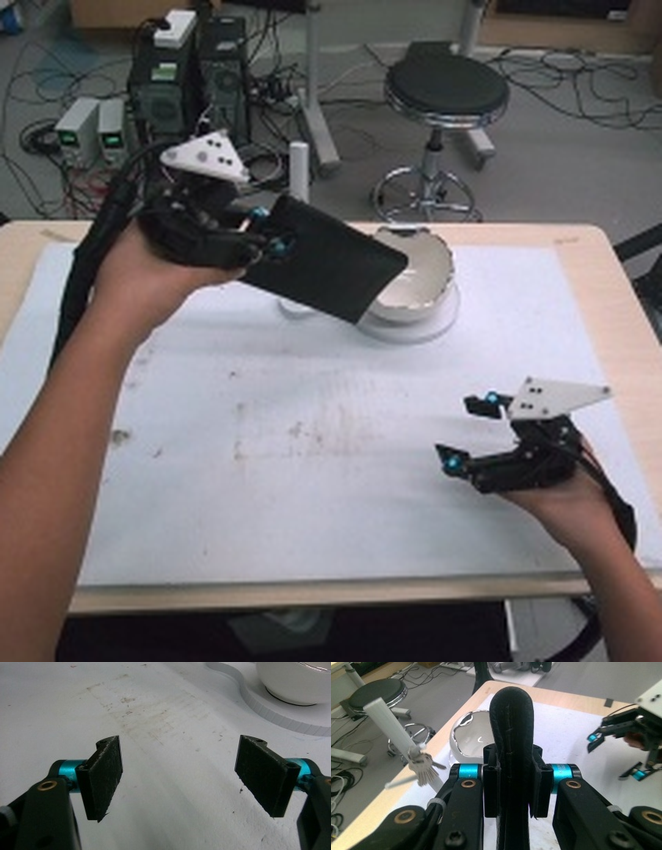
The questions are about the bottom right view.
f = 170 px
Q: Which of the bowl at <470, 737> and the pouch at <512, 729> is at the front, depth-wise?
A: pouch
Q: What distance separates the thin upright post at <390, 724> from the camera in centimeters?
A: 18.4
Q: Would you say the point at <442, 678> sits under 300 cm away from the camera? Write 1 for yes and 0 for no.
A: 1
